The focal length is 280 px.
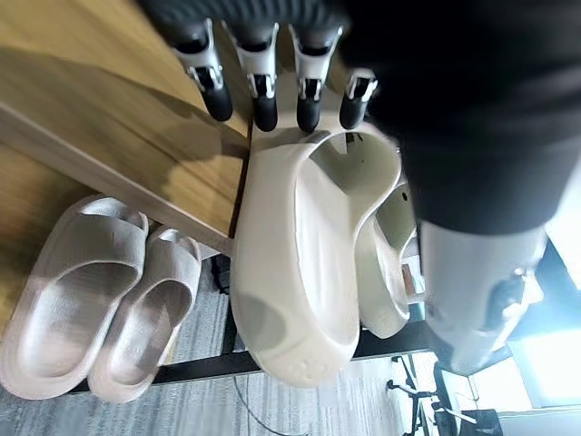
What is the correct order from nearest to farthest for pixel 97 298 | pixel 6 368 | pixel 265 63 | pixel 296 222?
pixel 265 63, pixel 296 222, pixel 6 368, pixel 97 298

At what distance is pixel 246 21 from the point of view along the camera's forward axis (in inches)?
2.61

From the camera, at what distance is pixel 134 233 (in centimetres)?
35.8

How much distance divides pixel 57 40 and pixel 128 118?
0.039m

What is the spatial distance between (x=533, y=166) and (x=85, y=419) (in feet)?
2.847

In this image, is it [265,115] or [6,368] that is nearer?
[265,115]

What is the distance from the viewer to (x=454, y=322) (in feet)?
0.378

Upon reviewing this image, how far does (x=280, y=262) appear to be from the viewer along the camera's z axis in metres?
0.148

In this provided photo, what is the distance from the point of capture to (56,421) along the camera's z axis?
0.572 m

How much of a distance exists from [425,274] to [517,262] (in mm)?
30

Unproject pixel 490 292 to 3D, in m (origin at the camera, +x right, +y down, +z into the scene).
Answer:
(0.066, 0.019, 0.097)

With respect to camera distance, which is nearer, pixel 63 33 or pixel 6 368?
pixel 63 33

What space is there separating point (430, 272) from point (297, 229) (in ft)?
0.252

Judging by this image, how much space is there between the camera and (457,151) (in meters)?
0.067

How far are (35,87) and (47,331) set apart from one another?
29.8 centimetres

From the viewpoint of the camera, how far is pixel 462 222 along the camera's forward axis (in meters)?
0.080

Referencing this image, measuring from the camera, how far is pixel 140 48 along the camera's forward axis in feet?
0.506

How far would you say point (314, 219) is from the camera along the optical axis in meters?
0.190

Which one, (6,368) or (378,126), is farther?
(6,368)

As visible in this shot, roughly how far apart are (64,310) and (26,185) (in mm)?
166

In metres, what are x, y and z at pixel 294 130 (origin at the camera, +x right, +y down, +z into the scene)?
(-0.002, -0.070, 0.189)

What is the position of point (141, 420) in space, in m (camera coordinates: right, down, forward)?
(-0.394, 0.468, 0.718)

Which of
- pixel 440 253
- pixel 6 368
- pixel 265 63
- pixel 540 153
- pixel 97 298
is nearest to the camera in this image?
pixel 540 153
